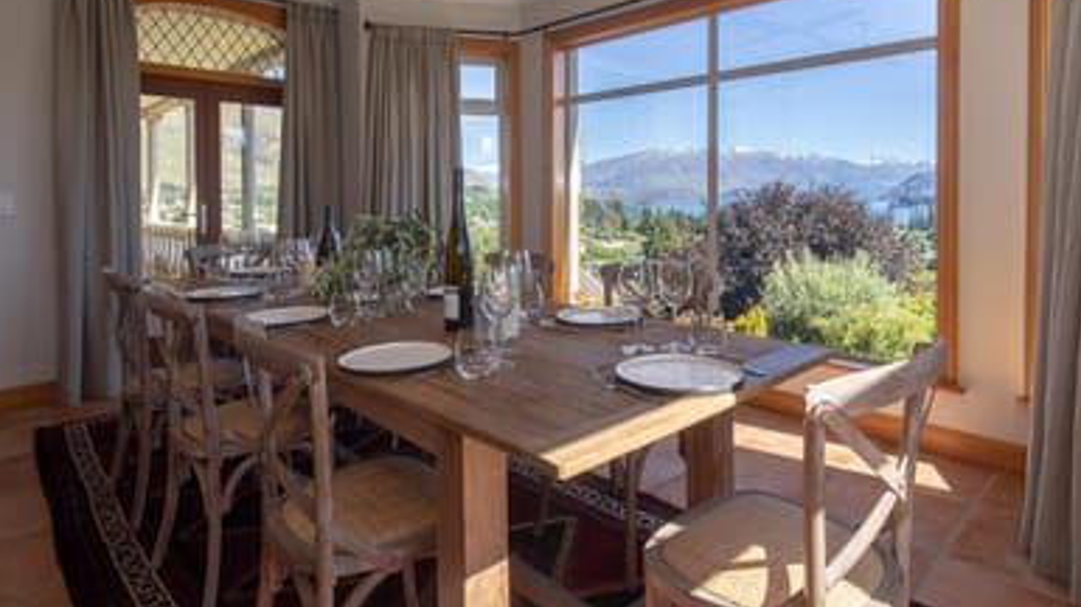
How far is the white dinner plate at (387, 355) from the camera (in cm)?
160.8
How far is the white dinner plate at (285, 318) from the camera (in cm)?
210.0
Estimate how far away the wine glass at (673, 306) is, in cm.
173.6
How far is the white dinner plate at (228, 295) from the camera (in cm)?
252.0
